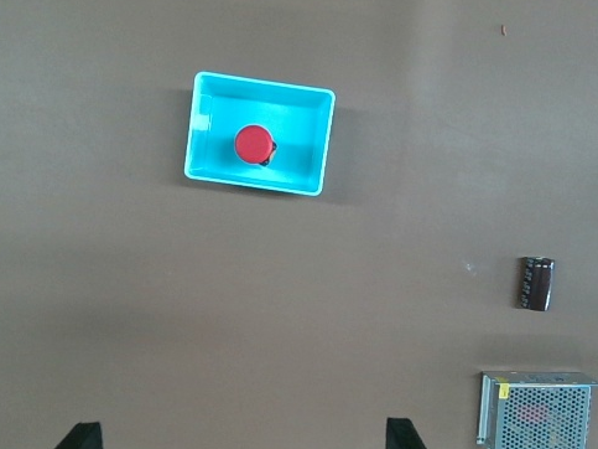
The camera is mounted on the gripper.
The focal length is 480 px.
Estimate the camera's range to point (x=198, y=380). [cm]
about 58.3 centimetres

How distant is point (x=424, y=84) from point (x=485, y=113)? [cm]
about 8.0 centimetres

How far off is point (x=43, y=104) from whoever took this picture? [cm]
about 55.3 centimetres

